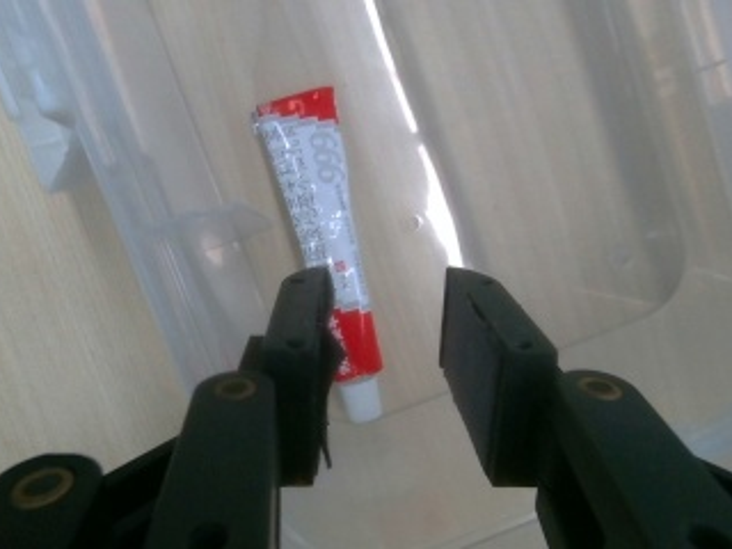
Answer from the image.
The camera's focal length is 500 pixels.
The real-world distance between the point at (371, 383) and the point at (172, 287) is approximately 0.09 m.
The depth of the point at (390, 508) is 0.22 m.
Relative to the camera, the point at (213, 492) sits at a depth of 0.05 m.
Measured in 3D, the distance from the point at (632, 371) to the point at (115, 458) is 0.22 m.
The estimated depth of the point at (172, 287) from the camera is 0.20 m.
